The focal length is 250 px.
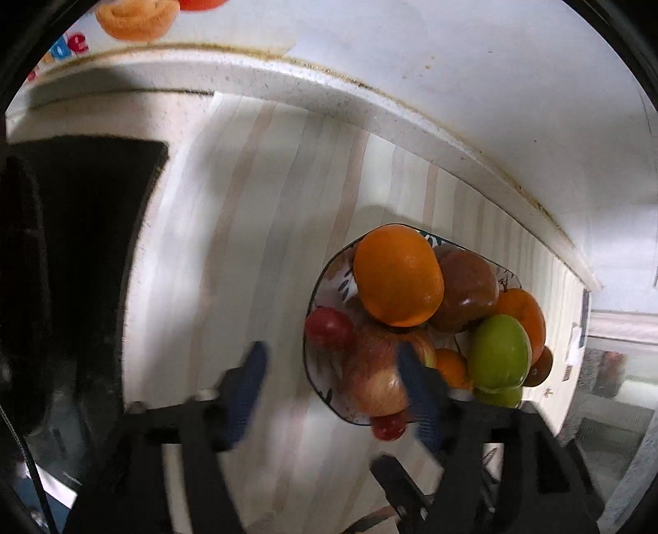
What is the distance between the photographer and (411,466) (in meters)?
0.221

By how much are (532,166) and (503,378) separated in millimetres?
206

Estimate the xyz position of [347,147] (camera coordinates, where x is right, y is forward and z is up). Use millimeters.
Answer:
(15, 193, 111)

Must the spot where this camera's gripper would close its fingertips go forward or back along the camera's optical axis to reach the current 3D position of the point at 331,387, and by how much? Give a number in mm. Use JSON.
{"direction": "forward", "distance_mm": 36}

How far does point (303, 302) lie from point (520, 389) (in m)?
0.229

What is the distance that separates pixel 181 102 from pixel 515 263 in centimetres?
41.5

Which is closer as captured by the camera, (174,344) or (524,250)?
(174,344)

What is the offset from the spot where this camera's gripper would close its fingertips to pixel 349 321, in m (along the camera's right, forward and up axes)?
(0.011, 0.014, 0.010)

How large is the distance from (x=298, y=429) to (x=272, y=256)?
142 mm

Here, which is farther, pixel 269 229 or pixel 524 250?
pixel 524 250

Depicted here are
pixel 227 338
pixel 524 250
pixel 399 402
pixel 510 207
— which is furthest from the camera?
pixel 524 250

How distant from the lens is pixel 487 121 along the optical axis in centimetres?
14.8

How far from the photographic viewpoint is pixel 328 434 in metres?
0.189

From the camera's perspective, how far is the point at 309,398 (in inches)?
7.26

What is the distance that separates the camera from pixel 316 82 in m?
0.147

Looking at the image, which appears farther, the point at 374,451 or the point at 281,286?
the point at 374,451

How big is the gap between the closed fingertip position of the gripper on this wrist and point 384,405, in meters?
0.053

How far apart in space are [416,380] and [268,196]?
0.503ft

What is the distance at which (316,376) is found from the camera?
0.516 ft

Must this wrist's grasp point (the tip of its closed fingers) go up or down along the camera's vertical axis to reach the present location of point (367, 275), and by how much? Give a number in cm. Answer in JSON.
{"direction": "up", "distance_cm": 3.6}

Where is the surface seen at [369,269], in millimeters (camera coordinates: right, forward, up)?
(21, 136, 5)

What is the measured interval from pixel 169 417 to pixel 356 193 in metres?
0.192

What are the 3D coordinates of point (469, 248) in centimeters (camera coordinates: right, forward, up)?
(14.8, 23.9, 3.2)

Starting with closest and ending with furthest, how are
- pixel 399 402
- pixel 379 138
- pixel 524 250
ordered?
pixel 399 402 → pixel 379 138 → pixel 524 250

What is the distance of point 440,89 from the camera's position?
13.6 cm

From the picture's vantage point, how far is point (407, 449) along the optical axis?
21.8 centimetres

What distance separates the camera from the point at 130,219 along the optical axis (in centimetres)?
13.8
